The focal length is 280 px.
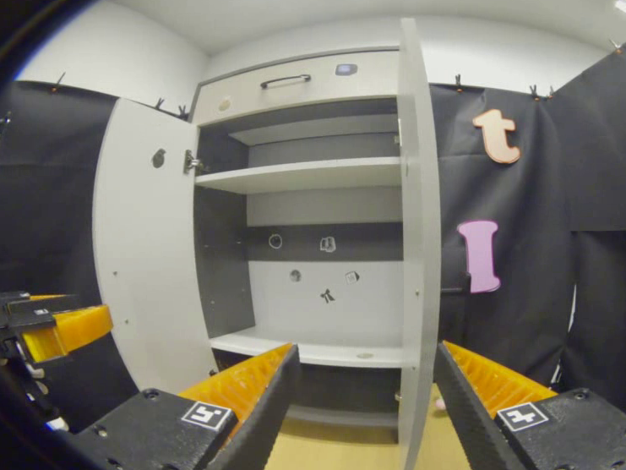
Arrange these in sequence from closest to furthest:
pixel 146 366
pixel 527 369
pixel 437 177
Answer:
pixel 437 177 → pixel 146 366 → pixel 527 369

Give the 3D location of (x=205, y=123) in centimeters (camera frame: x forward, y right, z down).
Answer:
(56.0, -25.2, -29.1)

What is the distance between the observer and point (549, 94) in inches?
26.80

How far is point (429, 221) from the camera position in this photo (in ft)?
0.615

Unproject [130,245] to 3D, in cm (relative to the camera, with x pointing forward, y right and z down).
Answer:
(49.9, -39.2, 1.2)

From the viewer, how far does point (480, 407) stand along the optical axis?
0.224 feet

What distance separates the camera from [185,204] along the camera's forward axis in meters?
0.614

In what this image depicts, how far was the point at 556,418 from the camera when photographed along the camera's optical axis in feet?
0.137

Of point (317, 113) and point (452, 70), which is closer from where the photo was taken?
point (317, 113)

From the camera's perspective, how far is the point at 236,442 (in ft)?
0.200

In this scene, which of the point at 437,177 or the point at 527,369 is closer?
the point at 437,177

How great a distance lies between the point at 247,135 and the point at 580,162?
3.768ft

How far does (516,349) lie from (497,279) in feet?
1.051

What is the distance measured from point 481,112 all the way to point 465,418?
1059mm

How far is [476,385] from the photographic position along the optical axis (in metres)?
0.084

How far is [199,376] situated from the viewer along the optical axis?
1.932 ft

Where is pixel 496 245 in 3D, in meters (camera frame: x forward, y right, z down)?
(0.752, 0.582, 0.024)

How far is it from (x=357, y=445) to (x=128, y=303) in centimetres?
71.4

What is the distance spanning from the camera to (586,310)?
0.601 meters

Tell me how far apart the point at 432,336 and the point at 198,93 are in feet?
2.329

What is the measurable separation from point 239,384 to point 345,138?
755mm

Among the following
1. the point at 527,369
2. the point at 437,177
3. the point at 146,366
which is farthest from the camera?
the point at 527,369
